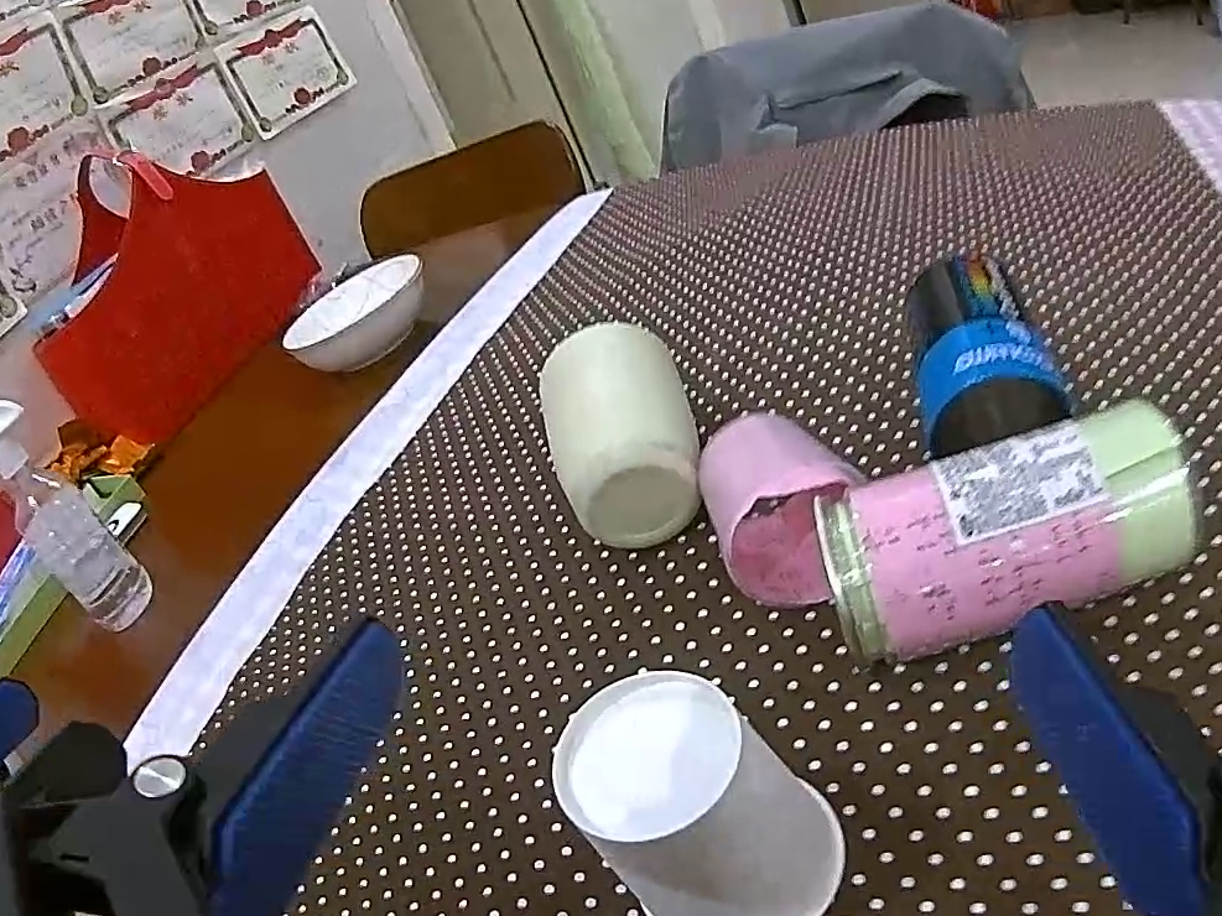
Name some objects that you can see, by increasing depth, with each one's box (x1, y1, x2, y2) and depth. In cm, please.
- black bottle: [906, 255, 1072, 458], 29.6 cm
- pink cup: [698, 412, 863, 607], 30.1 cm
- white cup: [540, 322, 701, 548], 34.5 cm
- white bowl: [282, 255, 423, 373], 67.0 cm
- red bag: [35, 151, 318, 444], 85.1 cm
- brown wooden chair: [360, 121, 584, 256], 107.8 cm

